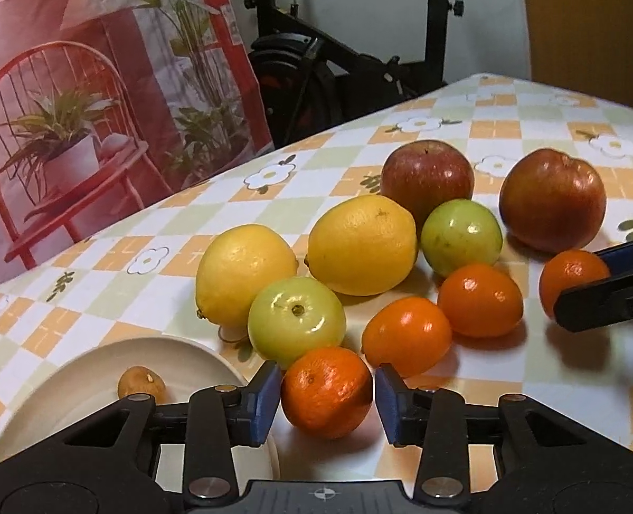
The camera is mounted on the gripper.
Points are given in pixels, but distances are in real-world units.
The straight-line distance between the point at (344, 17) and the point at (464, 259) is 145 cm.
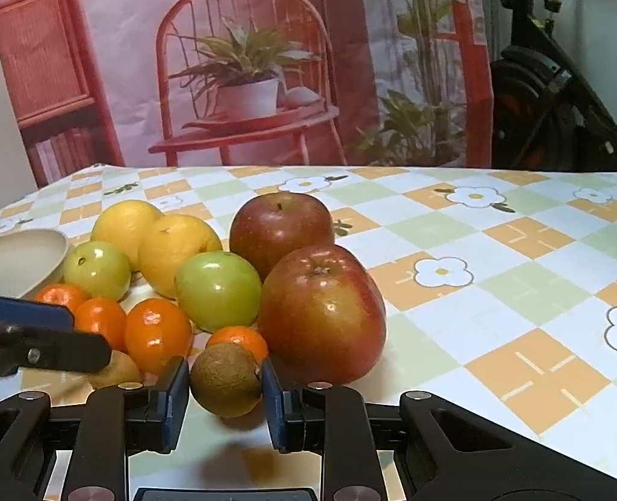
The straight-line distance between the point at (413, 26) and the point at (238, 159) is 58 cm.
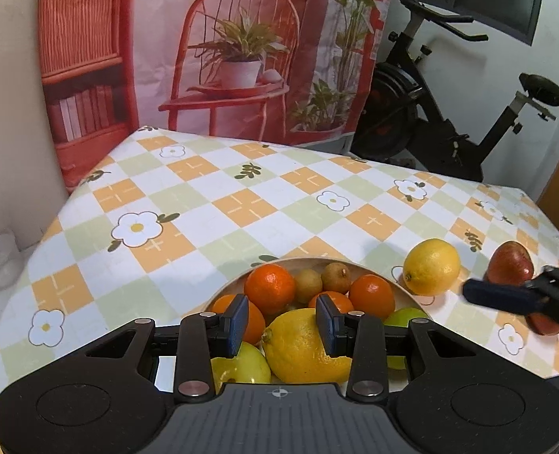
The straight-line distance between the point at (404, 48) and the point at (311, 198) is 116 cm.
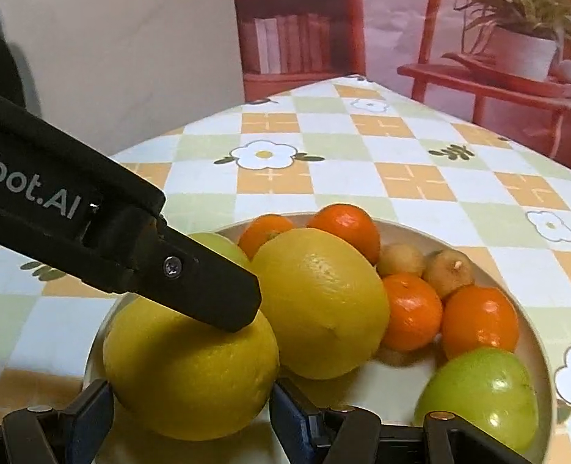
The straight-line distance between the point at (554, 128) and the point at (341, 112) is 59 cm.
